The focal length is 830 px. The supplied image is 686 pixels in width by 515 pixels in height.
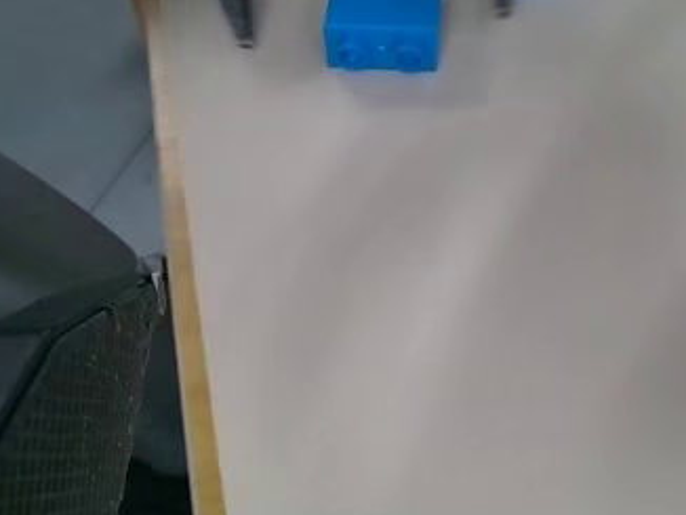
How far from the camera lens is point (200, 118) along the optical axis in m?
0.232

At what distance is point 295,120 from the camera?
22.9 centimetres

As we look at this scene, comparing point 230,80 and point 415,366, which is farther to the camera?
point 230,80

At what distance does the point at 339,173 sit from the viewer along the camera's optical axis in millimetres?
217

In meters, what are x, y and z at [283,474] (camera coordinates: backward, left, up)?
(-0.174, 0.012, -0.044)

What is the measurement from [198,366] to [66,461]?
114mm

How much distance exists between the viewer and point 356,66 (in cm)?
23.5

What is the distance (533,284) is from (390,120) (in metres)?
0.064

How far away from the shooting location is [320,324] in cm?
19.3

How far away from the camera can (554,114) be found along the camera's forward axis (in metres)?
0.222

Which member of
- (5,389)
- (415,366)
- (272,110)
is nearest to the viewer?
(5,389)

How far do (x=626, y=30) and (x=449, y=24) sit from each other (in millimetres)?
52

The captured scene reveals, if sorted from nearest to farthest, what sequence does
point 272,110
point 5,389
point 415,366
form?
point 5,389 → point 415,366 → point 272,110

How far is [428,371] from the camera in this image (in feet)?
0.601

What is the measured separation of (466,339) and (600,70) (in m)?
0.094

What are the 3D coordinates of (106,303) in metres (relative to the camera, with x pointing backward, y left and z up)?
(-0.089, 0.024, -0.005)

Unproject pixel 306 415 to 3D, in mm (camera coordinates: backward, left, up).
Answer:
(-180, 8, -34)

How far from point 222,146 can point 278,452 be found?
3.46 inches

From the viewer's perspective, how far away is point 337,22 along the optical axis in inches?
8.92

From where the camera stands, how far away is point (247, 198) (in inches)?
8.45

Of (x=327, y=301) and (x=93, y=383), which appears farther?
(x=327, y=301)

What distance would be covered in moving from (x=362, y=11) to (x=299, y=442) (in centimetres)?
11.9

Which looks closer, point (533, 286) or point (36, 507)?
point (36, 507)
